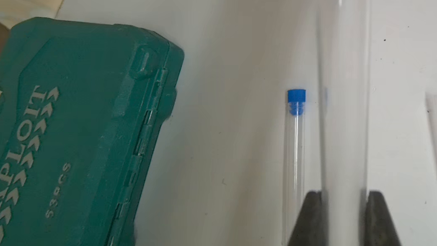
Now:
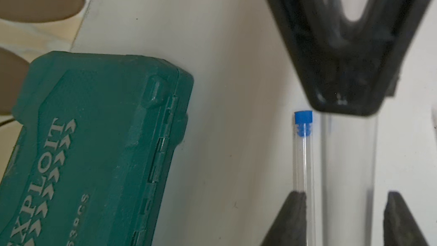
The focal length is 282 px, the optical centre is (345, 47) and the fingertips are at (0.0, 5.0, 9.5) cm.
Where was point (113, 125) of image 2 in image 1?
[99, 94]
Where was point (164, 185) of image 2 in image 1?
[150, 159]
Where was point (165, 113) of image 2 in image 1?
[154, 86]
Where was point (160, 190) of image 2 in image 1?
[146, 162]
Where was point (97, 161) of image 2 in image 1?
[80, 130]
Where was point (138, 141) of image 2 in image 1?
[125, 112]
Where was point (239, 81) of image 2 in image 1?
[232, 58]
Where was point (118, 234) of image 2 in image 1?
[101, 206]
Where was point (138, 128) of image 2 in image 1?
[125, 98]
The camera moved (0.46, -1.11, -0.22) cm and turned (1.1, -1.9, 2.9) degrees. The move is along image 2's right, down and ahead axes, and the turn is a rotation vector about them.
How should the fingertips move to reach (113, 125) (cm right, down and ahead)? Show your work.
In image 1: (99, 94)
Lens distortion: small, but non-square pixels can throw off triangulation
Depth ≈ 24.8 cm
Right of the camera ≈ -20.5 cm
Down from the camera ≈ 6.5 cm
From the fingertips = (right, down, depth) - fingertips = (-20.5, 6.5, 24.8) - (0.0, 5.0, 9.5) = (-20.5, 1.5, 15.3) cm
Would closing now pinch that exact spot? no
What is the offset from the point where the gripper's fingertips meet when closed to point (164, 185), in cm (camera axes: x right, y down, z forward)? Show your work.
In image 1: (150, 159)
Lens distortion: small, but non-square pixels can throw off triangulation
Depth ≈ 27.0 cm
Right of the camera ≈ -17.4 cm
Down from the camera ≈ 12.5 cm
From the fingertips = (right, down, depth) - fingertips = (-17.4, 12.5, 27.0) - (0.0, 5.0, 9.5) = (-17.4, 7.5, 17.5) cm
Would closing now pinch that exact spot? no
